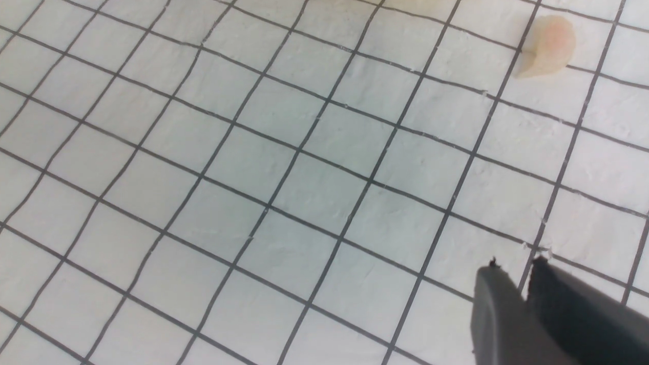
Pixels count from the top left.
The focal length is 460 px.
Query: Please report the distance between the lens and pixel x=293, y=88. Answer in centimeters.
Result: 31.0 cm
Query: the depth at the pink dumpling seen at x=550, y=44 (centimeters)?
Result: 29.2 cm
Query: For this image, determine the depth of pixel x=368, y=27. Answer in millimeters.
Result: 323 mm
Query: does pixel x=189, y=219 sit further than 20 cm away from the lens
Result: yes
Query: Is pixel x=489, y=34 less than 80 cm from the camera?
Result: yes
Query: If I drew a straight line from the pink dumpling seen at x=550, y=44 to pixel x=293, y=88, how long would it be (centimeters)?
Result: 16.6 cm
